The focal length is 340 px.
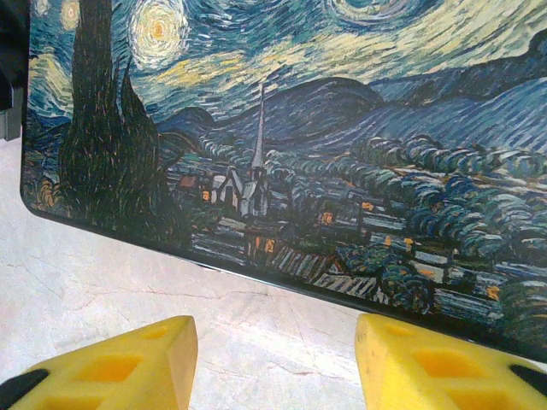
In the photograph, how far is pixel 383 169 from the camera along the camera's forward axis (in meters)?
0.101

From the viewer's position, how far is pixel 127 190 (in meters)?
0.145

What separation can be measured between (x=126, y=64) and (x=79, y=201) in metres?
0.067

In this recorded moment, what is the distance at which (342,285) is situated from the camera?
0.109m

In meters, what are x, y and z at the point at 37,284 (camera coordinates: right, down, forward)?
(-0.223, 0.075, 0.319)

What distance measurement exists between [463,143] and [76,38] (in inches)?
6.53

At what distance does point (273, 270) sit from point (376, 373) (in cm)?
5.1

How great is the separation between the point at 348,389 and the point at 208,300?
0.106 m

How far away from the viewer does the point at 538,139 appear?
0.085 m

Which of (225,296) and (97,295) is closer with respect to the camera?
(225,296)

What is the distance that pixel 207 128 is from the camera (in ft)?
0.414

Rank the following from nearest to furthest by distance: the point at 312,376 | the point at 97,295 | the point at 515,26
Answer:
the point at 515,26, the point at 312,376, the point at 97,295

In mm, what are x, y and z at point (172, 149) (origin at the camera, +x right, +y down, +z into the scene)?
(-39, -22, 134)

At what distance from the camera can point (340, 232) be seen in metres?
0.108

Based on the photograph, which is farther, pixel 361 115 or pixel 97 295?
pixel 97 295

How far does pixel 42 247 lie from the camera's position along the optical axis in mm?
312

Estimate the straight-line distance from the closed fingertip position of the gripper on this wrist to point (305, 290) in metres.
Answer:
0.025

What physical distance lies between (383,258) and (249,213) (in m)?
0.048

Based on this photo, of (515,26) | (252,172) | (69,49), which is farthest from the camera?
(69,49)

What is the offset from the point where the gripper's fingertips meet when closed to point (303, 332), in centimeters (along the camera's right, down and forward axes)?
(2.0, 4.4, 11.6)

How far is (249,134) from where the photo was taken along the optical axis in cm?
11.9

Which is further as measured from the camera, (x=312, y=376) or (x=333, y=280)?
(x=312, y=376)

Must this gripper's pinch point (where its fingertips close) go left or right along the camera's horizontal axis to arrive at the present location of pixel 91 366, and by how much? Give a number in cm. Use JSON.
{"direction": "left", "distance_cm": 3.8}

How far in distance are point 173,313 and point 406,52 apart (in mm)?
227

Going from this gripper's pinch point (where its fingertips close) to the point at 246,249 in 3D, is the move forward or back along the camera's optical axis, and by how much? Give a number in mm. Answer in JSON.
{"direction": "forward", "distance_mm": 30}

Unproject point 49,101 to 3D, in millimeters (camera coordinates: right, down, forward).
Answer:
(-108, -52, 163)

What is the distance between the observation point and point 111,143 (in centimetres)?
14.7
